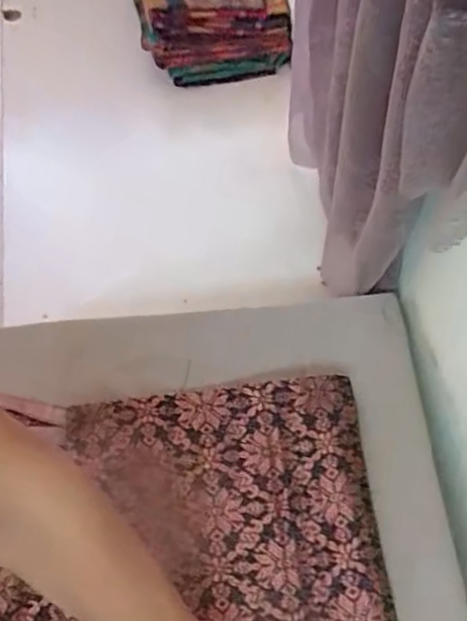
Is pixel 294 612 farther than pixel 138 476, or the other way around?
pixel 138 476

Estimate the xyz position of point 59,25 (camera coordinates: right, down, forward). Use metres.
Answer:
(-0.352, -0.575, 1.258)

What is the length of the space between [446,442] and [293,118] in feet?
1.905

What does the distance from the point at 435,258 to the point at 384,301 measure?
154 mm

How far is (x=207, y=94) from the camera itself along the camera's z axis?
1147mm

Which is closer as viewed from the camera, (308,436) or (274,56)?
(308,436)

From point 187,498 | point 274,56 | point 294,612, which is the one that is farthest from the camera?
point 274,56

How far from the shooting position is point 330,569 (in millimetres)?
558

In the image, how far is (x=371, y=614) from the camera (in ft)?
1.763

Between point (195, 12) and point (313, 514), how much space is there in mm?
848

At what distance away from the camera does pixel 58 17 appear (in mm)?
1255

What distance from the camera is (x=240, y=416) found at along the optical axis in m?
0.625

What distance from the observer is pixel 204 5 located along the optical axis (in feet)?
3.554

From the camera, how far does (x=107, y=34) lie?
1238 millimetres

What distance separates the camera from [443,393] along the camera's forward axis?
2.089ft

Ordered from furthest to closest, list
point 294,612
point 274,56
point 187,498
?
point 274,56 > point 187,498 > point 294,612

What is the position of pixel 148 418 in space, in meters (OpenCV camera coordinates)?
(-0.087, 0.111, 0.633)

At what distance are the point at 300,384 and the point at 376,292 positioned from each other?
0.583 ft

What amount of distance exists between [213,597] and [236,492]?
0.095m

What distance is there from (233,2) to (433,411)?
815mm

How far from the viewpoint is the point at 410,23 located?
0.441 m

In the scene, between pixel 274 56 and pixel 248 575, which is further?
pixel 274 56

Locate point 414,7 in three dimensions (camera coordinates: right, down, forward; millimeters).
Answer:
(122, -203, 424)
